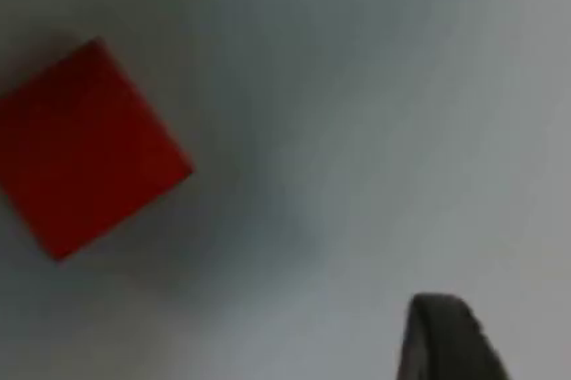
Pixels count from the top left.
Q: Width across the cube, please.
A: 4.7 cm
Q: Let me know the depth of the cube.
A: 23.2 cm
